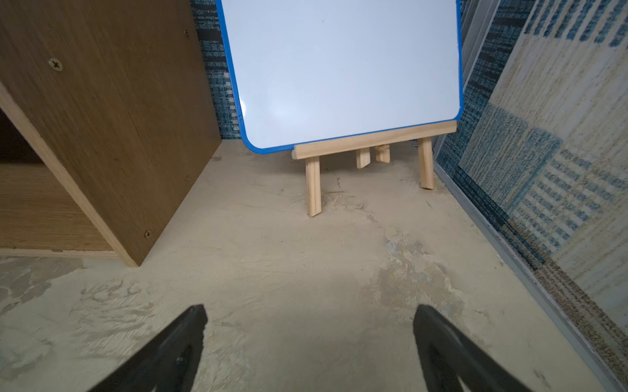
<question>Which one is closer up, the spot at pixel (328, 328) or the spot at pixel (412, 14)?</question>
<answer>The spot at pixel (328, 328)</answer>
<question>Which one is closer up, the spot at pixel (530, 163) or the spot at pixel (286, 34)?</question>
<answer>The spot at pixel (286, 34)</answer>
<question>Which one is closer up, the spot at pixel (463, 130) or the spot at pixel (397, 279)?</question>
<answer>The spot at pixel (397, 279)</answer>
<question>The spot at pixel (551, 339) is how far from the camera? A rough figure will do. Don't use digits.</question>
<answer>Seven inches</answer>
